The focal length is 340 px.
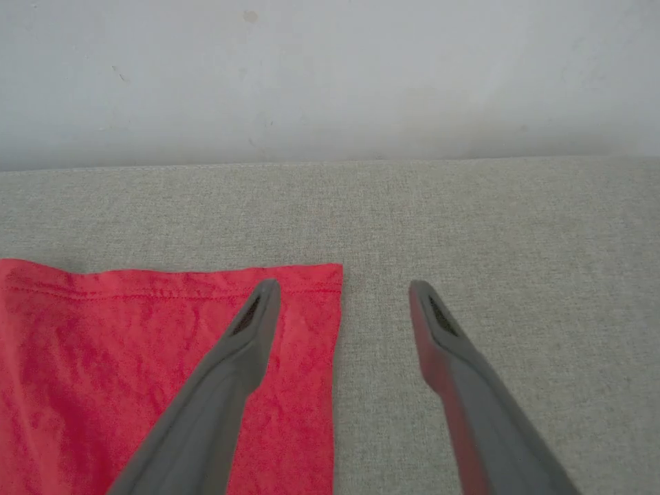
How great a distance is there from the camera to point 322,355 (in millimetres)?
189

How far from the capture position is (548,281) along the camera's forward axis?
0.21 metres

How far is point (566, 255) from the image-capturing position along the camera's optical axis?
22.3 cm

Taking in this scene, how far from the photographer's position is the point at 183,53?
27.7cm

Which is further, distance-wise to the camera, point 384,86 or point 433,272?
point 384,86

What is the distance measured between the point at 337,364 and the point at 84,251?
17.8cm

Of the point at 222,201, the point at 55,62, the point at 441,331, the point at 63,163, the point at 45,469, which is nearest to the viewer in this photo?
the point at 441,331

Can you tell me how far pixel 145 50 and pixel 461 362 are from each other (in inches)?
12.77

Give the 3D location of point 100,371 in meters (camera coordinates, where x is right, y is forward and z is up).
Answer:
(-0.124, 0.187, -0.067)

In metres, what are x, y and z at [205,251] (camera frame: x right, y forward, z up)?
(-0.081, 0.224, -0.002)

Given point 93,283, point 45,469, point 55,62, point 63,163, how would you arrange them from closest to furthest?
1. point 45,469
2. point 93,283
3. point 55,62
4. point 63,163

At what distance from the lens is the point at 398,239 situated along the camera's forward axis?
22.8 cm

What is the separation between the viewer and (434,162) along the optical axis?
265 mm

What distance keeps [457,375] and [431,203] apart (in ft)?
0.60

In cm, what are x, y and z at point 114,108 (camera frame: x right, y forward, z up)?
(-20.9, 33.2, 13.5)

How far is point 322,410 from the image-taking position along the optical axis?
0.580 ft

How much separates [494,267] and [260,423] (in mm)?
168

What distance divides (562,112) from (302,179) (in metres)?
0.28

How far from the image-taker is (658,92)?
303mm

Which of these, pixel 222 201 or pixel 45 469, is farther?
pixel 222 201

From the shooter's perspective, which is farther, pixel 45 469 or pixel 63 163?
pixel 63 163

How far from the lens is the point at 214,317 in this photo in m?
0.20

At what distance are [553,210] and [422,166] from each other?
0.10 meters
